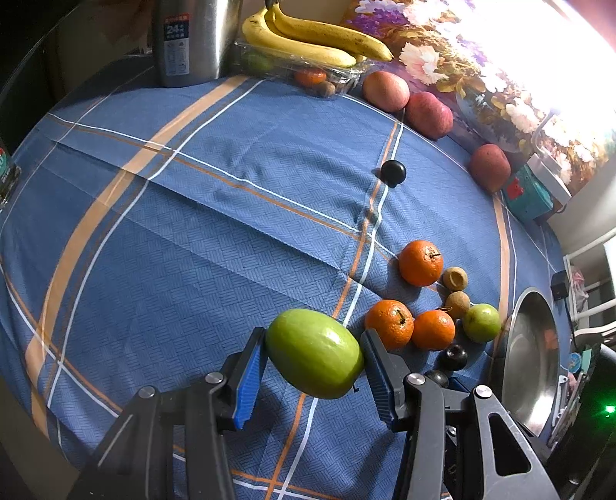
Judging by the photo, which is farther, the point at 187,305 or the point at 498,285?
the point at 498,285

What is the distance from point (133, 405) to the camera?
5.4 cm

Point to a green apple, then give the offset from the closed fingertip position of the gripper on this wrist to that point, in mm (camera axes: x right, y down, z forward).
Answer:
[315, 353], offset (2, 0, -36)

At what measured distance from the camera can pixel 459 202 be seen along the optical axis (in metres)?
0.26

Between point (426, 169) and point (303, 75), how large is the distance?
20.9 centimetres

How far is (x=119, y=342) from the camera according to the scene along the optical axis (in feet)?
0.40

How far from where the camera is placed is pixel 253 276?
0.534ft

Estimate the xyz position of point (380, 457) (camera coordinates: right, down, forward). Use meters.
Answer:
(0.055, 0.150, 0.139)

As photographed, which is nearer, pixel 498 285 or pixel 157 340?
pixel 157 340

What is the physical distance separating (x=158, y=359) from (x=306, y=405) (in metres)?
0.11

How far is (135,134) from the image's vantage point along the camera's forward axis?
0.17 meters

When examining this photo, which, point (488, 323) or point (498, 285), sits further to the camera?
point (498, 285)

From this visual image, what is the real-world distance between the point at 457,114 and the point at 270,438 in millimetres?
506

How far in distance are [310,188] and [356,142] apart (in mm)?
102

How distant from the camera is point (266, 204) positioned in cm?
18.4

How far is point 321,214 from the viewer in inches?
7.61

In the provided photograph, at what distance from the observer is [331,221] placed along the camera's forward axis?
194 mm

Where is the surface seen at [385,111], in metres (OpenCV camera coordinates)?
(0.112, -0.243, 0.288)
